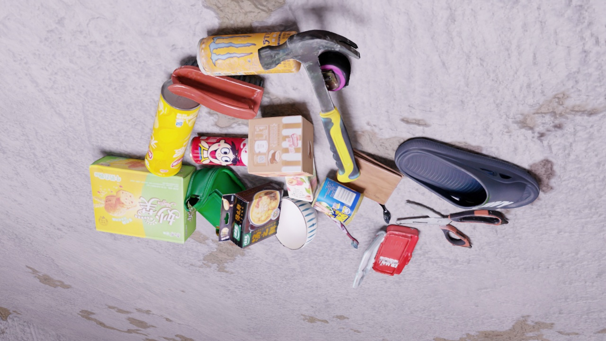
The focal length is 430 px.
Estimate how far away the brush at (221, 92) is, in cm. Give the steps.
Edges: (171, 79), (259, 105)
True span across the line of sight ≈ 14.8 cm
Span in the image = √((259 − 171)² + (105 − 79)²) = 92 px
Distance from the camera = focal length × true span / span in the image = 430 × 14.8 / 92 = 69.2 cm
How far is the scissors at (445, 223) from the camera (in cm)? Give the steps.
Edges: (407, 204), (504, 216)
True span across the line of sight ≈ 20.7 cm
Span in the image = √((504 − 407)² + (216 − 204)²) = 98 px
Distance from the camera = focal length × true span / span in the image = 430 × 20.7 / 98 = 90.8 cm
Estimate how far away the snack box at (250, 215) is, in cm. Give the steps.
Edges: (249, 188), (249, 246)
True span across the line of sight ≈ 11.8 cm
Span in the image = 246 − 188 = 58 px
Distance from the camera = focal length × true span / span in the image = 430 × 11.8 / 58 = 87.5 cm
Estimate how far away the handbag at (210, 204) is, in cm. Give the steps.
Edges: (230, 168), (201, 214)
True span across the line of sight ≈ 11.5 cm
Span in the image = √((230 − 201)² + (214 − 168)²) = 54 px
Distance from the camera = focal length × true span / span in the image = 430 × 11.5 / 54 = 91.6 cm
